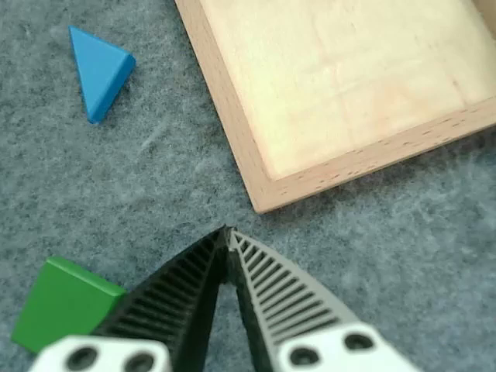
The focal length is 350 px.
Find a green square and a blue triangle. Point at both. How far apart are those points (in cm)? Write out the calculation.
Green square: pixel (63, 304), depth ≈ 13.2 cm
Blue triangle: pixel (99, 70), depth ≈ 15.0 cm
Gap in the image plane ≈ 9.4 cm
Depth gap = 15.0 - 13.2 = 1.8 cm
Straight-line distance = √(gap in the image plane² + depth gap²) = √(9.4² + 1.8²) = 9.6 cm
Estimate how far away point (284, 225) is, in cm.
13.6
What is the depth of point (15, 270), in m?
0.151
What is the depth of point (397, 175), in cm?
13.3
